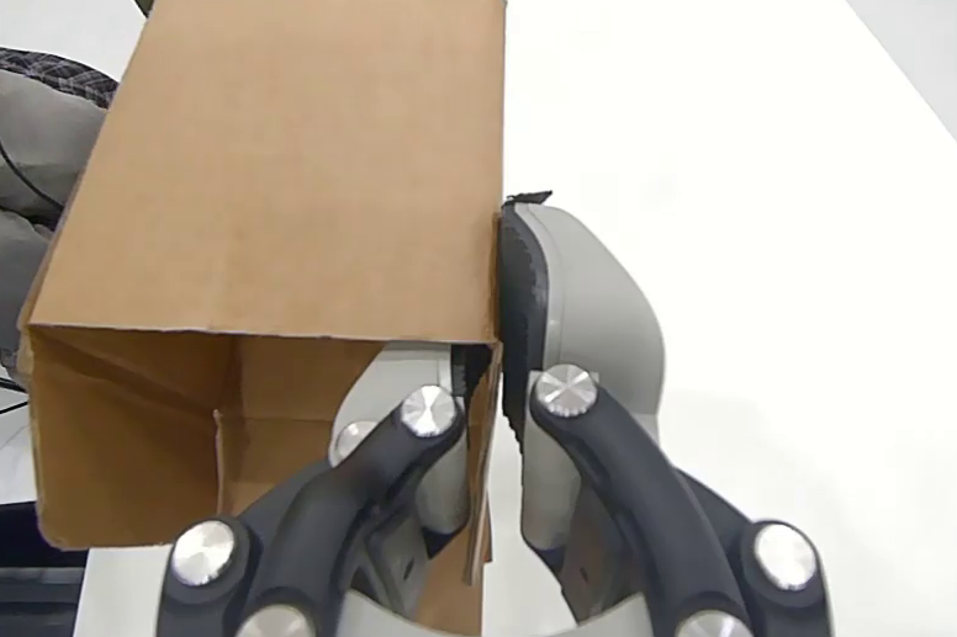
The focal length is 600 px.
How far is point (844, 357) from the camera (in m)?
0.33
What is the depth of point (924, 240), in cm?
35.8
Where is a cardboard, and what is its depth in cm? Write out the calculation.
Position in the image: (290, 191)
Edge pixels: (46, 262), (495, 276)
Size in pixels = √((495 − 46)² + (276 − 262)²) = 449 px
Actual size ≈ 7.8 cm
Distance = focal length × actual size / size in pixels = 600 × 7.8 / 449 = 10.4 cm
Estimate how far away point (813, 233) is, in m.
0.38
